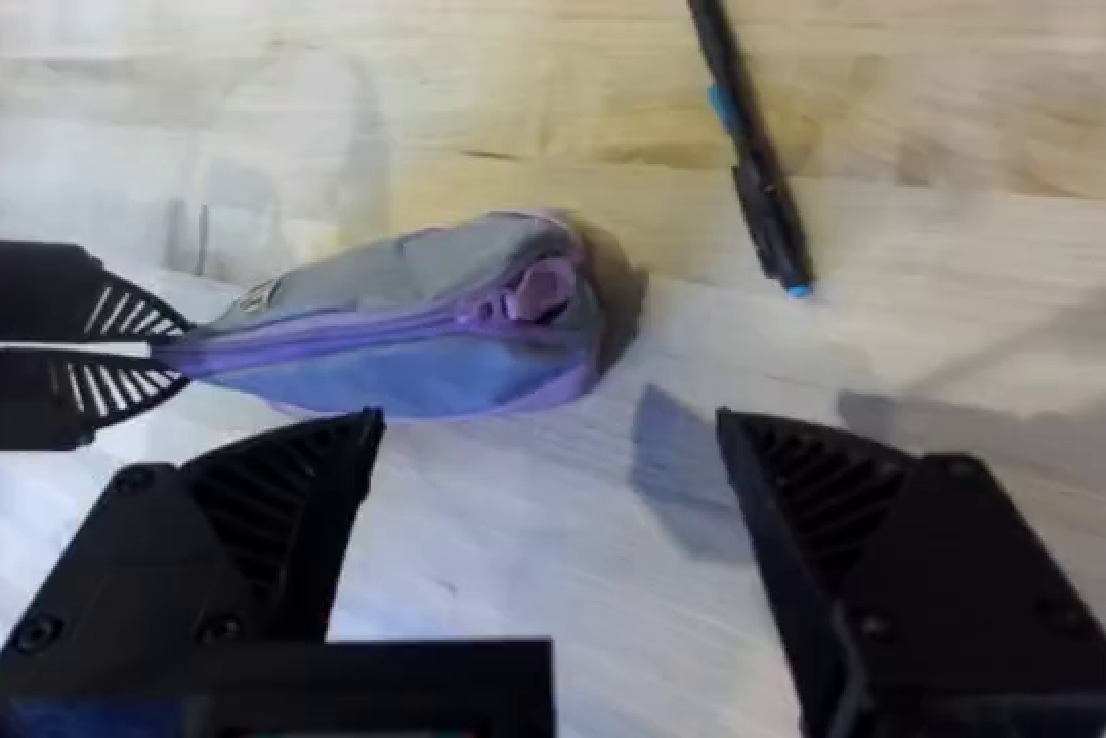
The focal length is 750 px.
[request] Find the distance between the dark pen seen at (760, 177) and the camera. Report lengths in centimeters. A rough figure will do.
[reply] Close to 29 cm.
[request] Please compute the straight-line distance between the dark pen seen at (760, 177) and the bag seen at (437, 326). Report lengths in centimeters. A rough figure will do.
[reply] They're about 14 cm apart.
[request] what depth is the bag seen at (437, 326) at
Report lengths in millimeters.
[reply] 263 mm.
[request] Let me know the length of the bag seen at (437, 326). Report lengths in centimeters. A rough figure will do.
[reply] Probably 17 cm.
